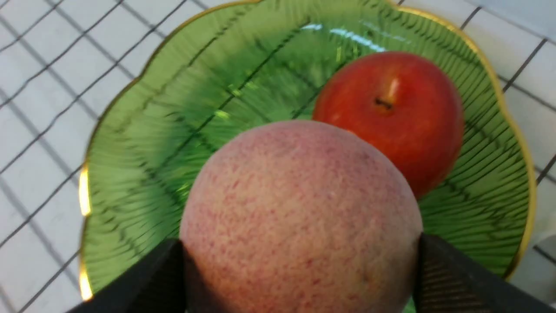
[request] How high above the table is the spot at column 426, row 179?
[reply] ~54 millimetres.
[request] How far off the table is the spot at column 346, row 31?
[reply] ~25 millimetres.
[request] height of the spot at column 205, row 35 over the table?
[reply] ~31 millimetres.
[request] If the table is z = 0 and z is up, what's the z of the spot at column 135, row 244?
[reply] ~18 millimetres.
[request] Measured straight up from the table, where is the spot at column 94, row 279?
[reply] ~37 millimetres.
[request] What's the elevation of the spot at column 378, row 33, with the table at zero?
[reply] ~31 millimetres.
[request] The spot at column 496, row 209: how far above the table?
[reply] ~29 millimetres.
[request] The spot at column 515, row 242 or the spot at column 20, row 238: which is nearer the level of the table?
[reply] The spot at column 20, row 238.
